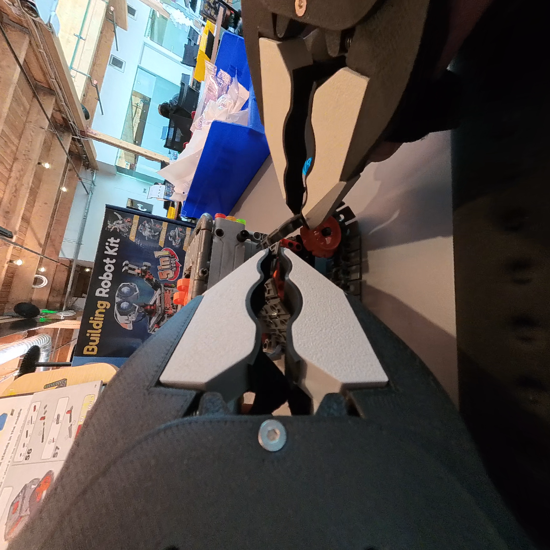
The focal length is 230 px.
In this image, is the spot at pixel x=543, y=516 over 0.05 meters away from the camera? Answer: Yes
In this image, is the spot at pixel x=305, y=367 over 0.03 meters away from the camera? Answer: Yes
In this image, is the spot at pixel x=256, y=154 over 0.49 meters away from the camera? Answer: No
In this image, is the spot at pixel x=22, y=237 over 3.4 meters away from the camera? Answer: Yes
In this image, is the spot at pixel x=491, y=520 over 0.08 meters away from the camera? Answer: No
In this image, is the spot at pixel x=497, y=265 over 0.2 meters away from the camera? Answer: No
